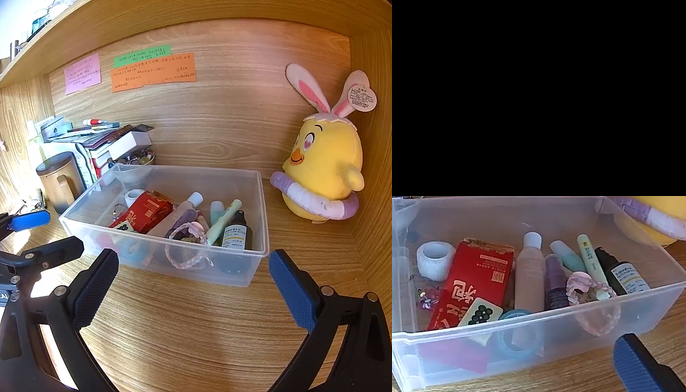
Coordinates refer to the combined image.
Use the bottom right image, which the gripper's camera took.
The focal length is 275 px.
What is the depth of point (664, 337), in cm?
24.8
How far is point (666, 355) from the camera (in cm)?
22.9
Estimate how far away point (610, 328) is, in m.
0.21
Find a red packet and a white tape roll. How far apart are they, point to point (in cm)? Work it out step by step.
Red packet: at (474, 279), depth ≈ 24.6 cm
White tape roll: at (435, 259), depth ≈ 25.7 cm
Offset across the image ≈ 4.3 cm
Depth offset = 25.7 - 24.6 = 1.1 cm
Distance = √(offset across the image² + depth offset²) = √(4.3² + 1.1²) = 4.4 cm
